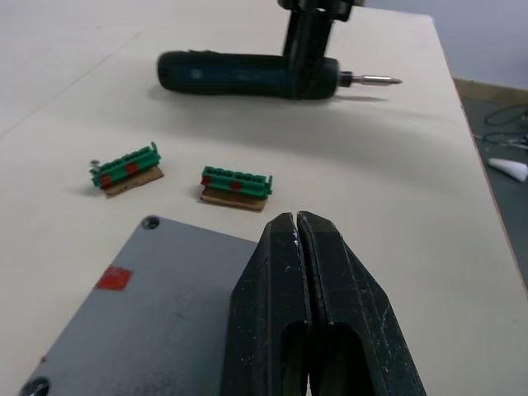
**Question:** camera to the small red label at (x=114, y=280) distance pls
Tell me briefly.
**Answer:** The range from the camera to the small red label at (x=114, y=280) is 11.8 cm.

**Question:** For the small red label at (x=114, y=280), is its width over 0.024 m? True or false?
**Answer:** False.

